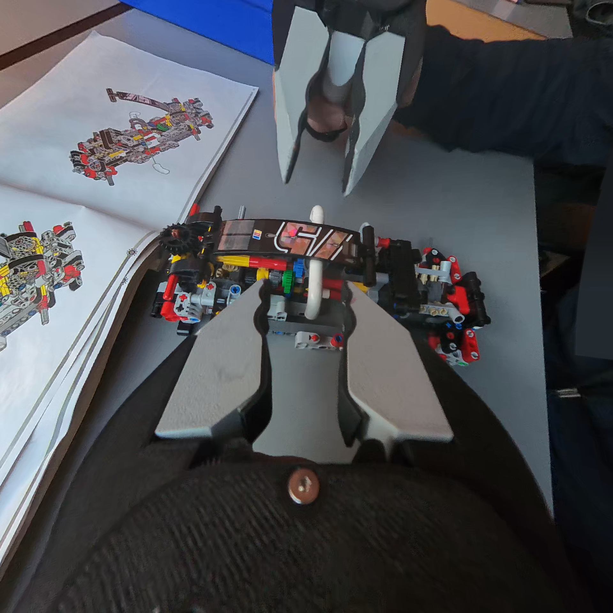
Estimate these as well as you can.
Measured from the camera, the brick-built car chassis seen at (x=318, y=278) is 143 mm away.
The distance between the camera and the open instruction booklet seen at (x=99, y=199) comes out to 209 mm.
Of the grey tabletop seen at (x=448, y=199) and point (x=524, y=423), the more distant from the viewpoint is the grey tabletop seen at (x=448, y=199).
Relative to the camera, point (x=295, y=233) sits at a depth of 146 mm.
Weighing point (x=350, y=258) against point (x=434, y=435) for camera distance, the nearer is point (x=434, y=435).
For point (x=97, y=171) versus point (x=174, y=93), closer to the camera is point (x=97, y=171).
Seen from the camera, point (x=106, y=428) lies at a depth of 64 mm.
